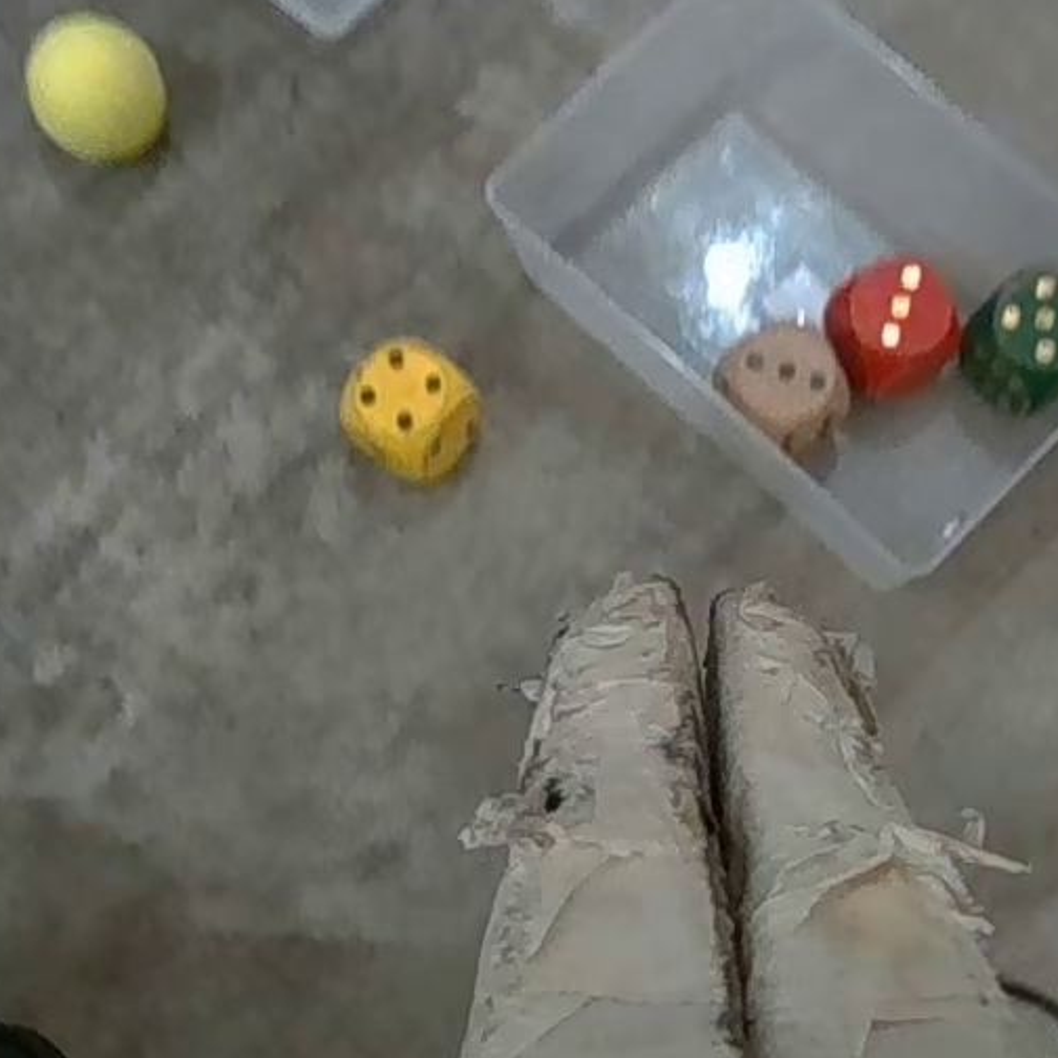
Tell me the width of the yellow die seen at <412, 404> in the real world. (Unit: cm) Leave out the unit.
6.3
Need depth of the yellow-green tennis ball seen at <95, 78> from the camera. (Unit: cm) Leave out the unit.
65.4
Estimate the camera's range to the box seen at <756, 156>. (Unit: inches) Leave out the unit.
27.0
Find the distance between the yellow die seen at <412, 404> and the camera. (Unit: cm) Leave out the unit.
61.9
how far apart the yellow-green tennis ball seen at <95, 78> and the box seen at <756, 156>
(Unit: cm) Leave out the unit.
32.8
